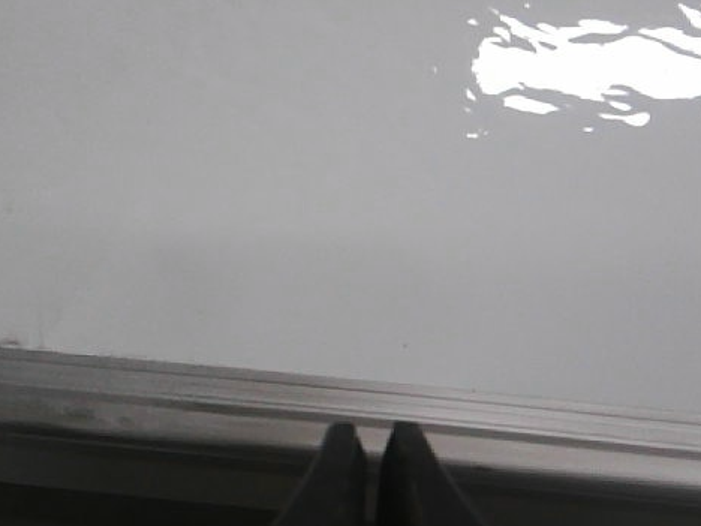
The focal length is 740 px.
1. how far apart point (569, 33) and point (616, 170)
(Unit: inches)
About 1.6in.
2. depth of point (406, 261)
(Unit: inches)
About 7.6in.
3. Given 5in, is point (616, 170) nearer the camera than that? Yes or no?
No.
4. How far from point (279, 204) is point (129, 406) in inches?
About 2.5in.
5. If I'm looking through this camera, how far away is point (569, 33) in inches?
About 7.8in.
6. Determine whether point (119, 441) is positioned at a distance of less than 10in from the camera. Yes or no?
Yes.
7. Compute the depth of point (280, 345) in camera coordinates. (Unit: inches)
About 7.6in.
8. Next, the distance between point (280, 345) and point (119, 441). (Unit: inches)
About 1.8in.
